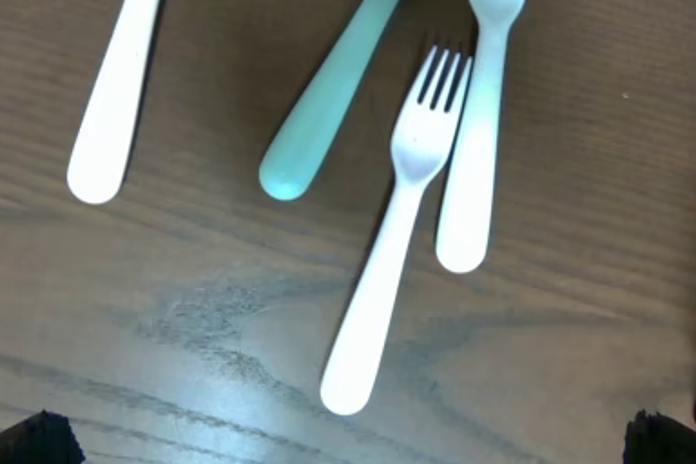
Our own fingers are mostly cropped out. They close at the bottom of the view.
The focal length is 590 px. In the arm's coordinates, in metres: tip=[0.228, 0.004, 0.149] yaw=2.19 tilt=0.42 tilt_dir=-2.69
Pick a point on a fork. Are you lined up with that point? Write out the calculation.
Fork: pixel (426, 120)
Where the gripper would land: (314, 300)
Offset right in the picture ≈ 0.047 m
Offset up in the picture ≈ 0.078 m
Picture right, in the arm's axes = (cos(yaw), sin(yaw)) = (cos(2.19), sin(2.19)) = (-0.580, 0.814)
Picture up, in the arm's axes = (-sin(yaw), cos(yaw)) = (-0.814, -0.580)
Move = offset right × picture right + offset up × picture up = 0.047 × (-0.580, 0.814) + 0.078 × (-0.814, -0.580) = (-0.091, -0.007) m
Target = tip + move = (0.228, 0.004) + (-0.091, -0.007) = (0.137, -0.003) m
Length of the move = √((-0.091)² + (-0.007)²) = 0.091 m
Lined up (within 0.02 m)? 0.091 ≥ 0.02, so no
